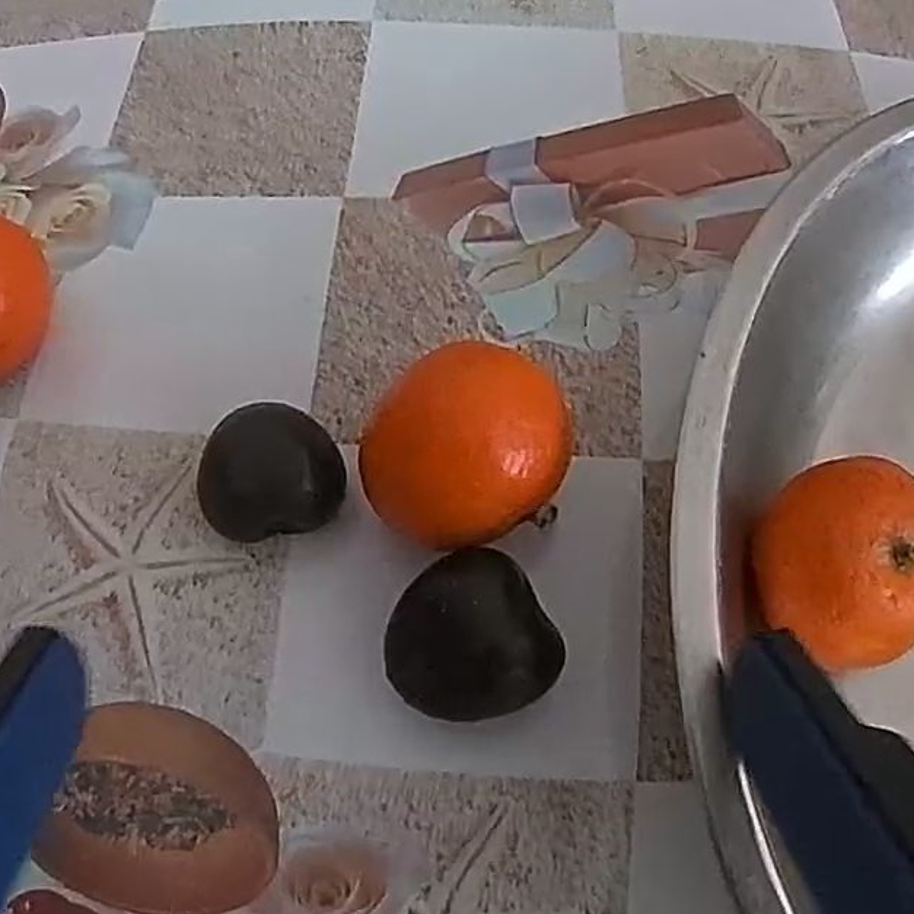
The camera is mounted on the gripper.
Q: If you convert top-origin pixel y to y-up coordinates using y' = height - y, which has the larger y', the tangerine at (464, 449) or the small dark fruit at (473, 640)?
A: The tangerine.
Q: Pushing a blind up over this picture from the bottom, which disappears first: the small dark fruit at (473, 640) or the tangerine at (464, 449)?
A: The small dark fruit.
